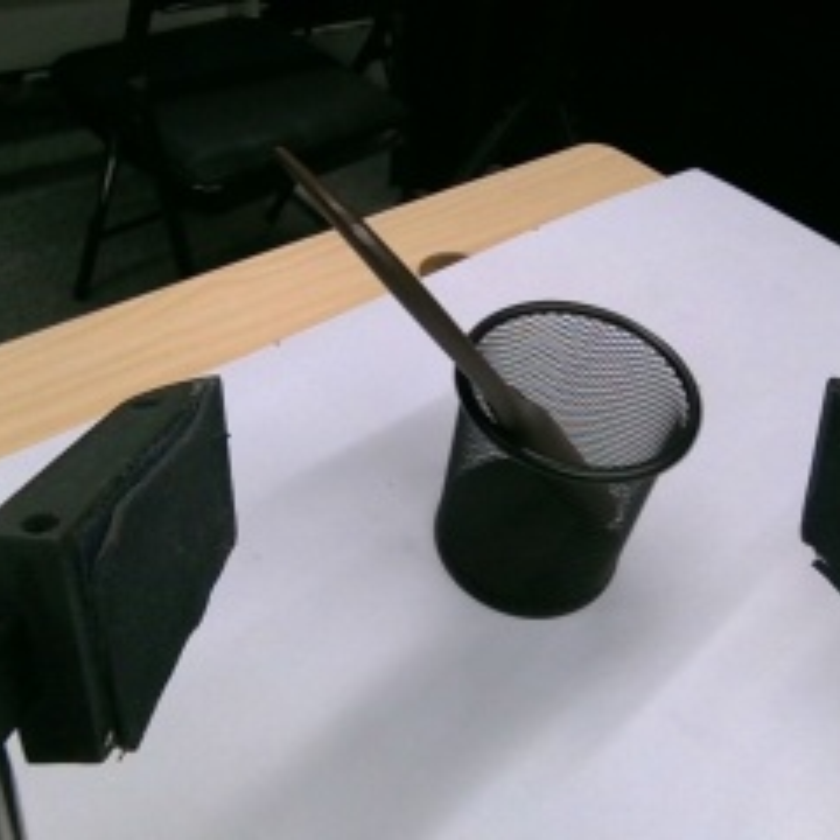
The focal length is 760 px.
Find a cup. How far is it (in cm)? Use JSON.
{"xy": [537, 516], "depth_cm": 27.0}
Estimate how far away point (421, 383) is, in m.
0.401
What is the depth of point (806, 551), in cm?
36.0
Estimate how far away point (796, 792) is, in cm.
28.1
